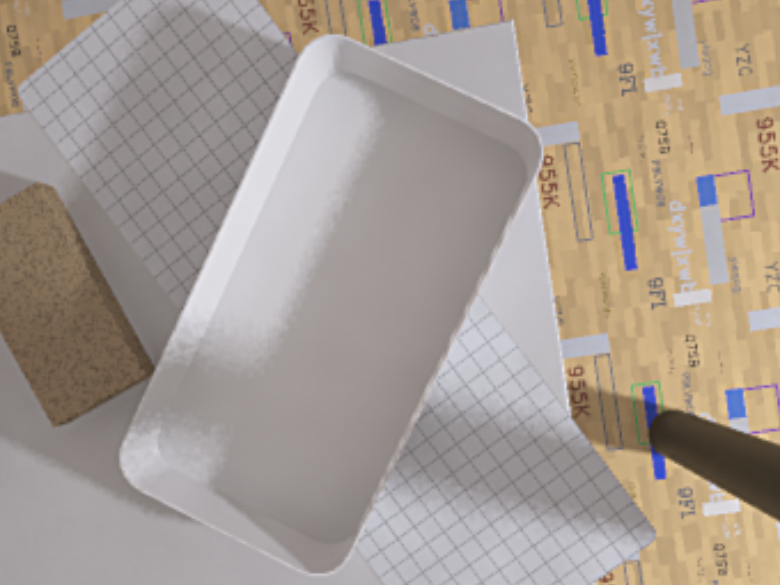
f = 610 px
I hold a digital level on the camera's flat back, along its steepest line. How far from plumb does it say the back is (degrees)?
86
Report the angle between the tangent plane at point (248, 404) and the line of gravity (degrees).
90
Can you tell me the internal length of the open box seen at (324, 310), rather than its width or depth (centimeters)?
37.7
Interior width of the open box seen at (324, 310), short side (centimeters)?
19.5
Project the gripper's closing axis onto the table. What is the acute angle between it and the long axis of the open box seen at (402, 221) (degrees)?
65
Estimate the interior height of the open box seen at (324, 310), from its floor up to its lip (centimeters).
6.4
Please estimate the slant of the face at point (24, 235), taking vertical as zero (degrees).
90
